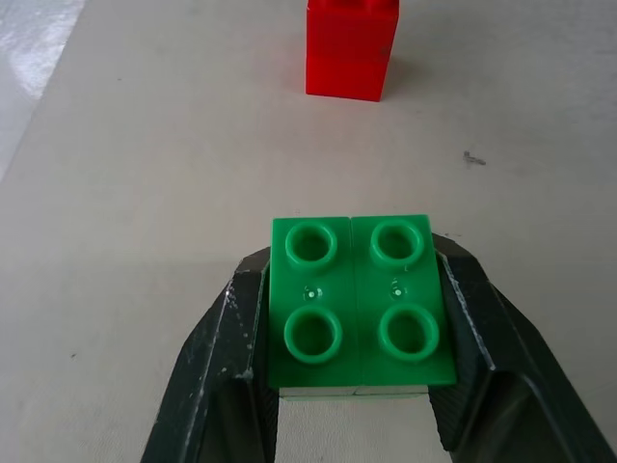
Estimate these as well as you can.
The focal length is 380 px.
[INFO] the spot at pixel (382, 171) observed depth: 6 inches
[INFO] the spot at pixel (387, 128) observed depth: 6 inches
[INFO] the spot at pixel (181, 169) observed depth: 6 inches
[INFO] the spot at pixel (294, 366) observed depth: 3 inches
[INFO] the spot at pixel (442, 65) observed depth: 6 inches
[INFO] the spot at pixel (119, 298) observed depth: 5 inches
